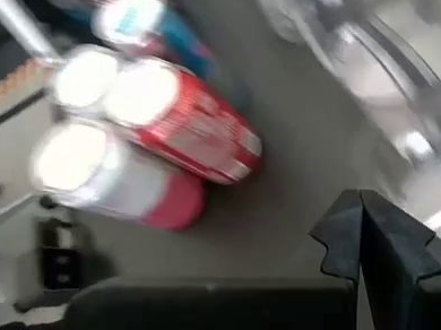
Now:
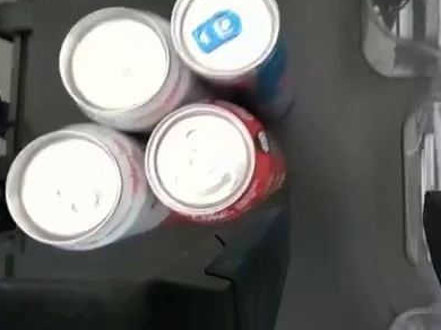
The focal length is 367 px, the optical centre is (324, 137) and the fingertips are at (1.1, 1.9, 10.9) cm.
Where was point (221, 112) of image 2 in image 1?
[141, 63]
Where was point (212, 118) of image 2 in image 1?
[136, 68]
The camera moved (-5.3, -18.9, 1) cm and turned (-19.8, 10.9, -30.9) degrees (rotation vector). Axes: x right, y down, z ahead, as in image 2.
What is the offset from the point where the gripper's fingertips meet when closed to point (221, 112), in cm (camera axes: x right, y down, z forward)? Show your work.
Match in image 1: (141, 63)
Lens distortion: small
Without the rotation = (141, 63) rotated by (19.8, -10.9, 30.9) degrees = (125, -244)
Shift in y = -244 - 112 = -356 px
Pixels from centre = -244 - 137 = -381 px
Depth = (focal length × move down - pixels from centre × move ahead) / shift = (367 × (-18.9) - (-381) × 1) / (-356) = (-6936.3 - (-381)) / (-356) = -6555.3 / (-356) = 18.4 cm
Right of the camera = (x - centre x) × depth / focal length = (221 - 324) × 18.4 / 367 = -5.2 cm
Down from the camera = (y - centre y) × depth / focal length = (112 - 137) × 18.4 / 367 = -1.3 cm
Offset = (right, down, depth) - fingertips = (-5.2, -1.3, 18.4) - (1.1, 1.9, 10.9) = (-6.3, -3.2, 7.5) cm
Between the fingers? no
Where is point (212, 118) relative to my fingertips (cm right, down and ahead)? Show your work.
Match in image 1: (136, 68)
Lens distortion: small
Without the rotation = (136, 68) rotated by (19.8, -10.9, 30.9) degrees = (116, -241)
Shift in y = -241 - 118 = -359 px
Pixels from centre = -241 - 137 = -378 px
Depth = (focal length × move down - pixels from centre × move ahead) / shift = (367 × (-18.9) - (-378) × 1) / (-359) = (-6936.3 - (-378)) / (-359) = -6558.3 / (-359) = 18.3 cm
Right of the camera = (x - centre x) × depth / focal length = (212 - 324) × 18.3 / 367 = -5.6 cm
Down from the camera = (y - centre y) × depth / focal length = (118 - 137) × 18.3 / 367 = -0.9 cm
Offset = (right, down, depth) - fingertips = (-5.6, -0.9, 18.3) - (1.1, 1.9, 10.9) = (-6.7, -2.8, 7.4) cm
Between the fingers? no
